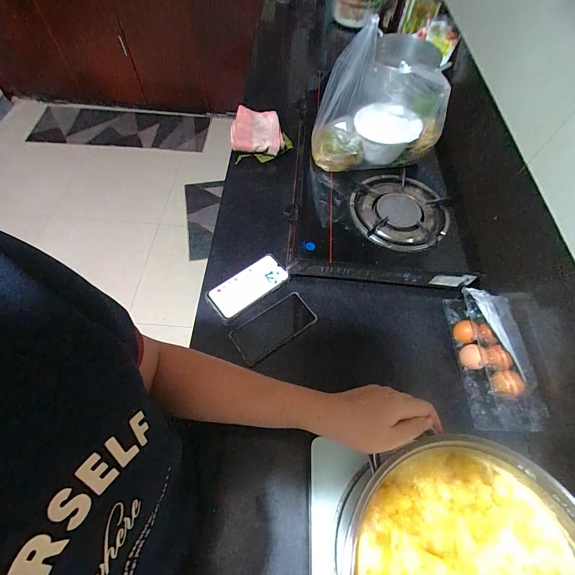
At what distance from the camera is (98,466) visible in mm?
196

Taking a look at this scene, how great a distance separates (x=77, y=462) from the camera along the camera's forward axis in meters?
0.188

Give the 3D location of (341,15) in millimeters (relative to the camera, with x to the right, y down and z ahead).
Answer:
(204, -1033, 1139)

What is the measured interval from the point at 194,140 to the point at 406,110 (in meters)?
1.880

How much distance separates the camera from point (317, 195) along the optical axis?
77.2 centimetres

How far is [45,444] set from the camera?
181 mm

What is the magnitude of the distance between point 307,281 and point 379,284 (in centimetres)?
15.3

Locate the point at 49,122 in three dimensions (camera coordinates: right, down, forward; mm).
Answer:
(-1700, -1182, 2142)

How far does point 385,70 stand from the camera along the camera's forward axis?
0.613 m

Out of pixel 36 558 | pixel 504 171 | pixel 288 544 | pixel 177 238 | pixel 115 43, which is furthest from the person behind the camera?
pixel 115 43

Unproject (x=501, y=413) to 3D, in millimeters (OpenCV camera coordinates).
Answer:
(365, 216, 512)

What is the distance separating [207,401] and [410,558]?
0.258 m

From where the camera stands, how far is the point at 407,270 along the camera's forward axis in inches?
22.55

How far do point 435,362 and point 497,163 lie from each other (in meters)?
0.417

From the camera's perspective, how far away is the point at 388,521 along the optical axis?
0.312 m

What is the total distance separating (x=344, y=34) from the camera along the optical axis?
125.8 centimetres

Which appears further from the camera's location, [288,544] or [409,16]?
[409,16]

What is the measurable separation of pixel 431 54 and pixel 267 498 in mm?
979

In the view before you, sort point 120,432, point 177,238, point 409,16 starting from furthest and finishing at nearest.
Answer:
1. point 177,238
2. point 409,16
3. point 120,432

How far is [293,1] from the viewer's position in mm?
1599

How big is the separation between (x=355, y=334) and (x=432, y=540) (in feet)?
1.065

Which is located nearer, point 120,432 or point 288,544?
point 120,432
